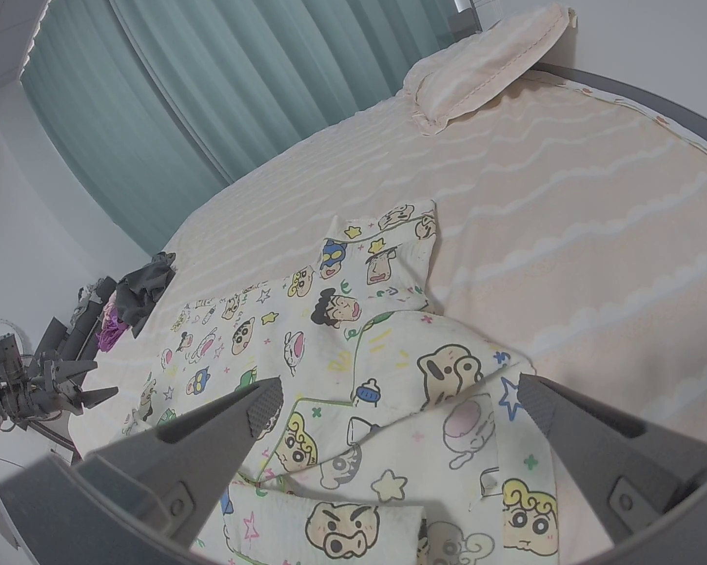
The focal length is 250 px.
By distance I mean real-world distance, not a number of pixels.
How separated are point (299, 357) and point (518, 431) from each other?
19.6cm

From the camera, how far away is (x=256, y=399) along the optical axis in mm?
81

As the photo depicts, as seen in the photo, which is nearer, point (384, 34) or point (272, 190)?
point (272, 190)

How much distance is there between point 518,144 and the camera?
0.909ft

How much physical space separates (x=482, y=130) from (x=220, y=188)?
1.835 metres

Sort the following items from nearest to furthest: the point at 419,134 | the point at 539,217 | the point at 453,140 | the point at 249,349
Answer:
the point at 539,217
the point at 249,349
the point at 453,140
the point at 419,134

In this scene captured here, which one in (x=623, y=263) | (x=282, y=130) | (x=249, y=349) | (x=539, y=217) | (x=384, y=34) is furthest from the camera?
(x=282, y=130)

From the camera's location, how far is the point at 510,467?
0.112 m

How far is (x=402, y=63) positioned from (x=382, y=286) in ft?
4.846

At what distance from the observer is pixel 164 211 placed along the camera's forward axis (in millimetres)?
1838

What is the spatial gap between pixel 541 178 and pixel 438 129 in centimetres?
28.9

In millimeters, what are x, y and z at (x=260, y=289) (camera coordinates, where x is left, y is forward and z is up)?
(141, 378, -11)

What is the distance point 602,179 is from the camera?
0.171m

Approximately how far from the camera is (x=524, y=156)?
25.6 cm

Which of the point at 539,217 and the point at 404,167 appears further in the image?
the point at 404,167

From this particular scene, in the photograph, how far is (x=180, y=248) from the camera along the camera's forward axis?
1006 millimetres

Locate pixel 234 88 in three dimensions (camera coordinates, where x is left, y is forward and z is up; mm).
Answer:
(743, 1174, 1098)

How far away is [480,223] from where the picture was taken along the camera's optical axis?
0.763 ft

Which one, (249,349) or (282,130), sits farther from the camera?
(282,130)

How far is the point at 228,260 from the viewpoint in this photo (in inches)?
21.73

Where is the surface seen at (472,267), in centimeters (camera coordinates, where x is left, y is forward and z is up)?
(-10.5, 20.7, 1.2)

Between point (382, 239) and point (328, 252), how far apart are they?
0.069m

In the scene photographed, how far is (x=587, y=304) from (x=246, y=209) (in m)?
0.861
